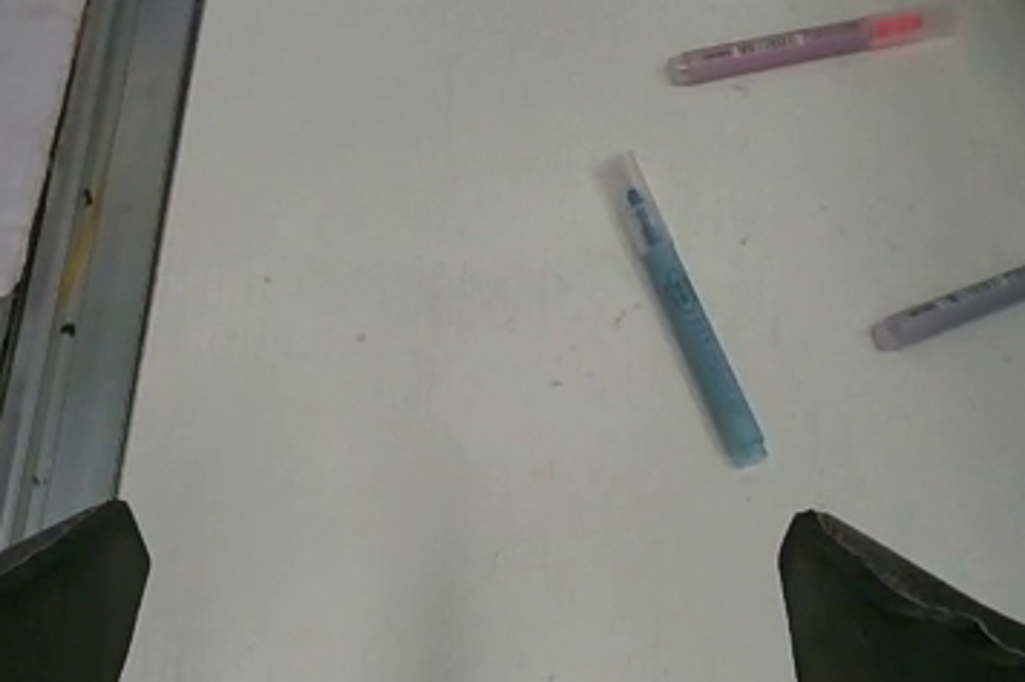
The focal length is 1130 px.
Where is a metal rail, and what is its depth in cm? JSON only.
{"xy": [119, 139], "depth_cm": 40.9}
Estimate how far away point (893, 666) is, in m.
0.111
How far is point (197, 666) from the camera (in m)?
0.327
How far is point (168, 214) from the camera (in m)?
0.384
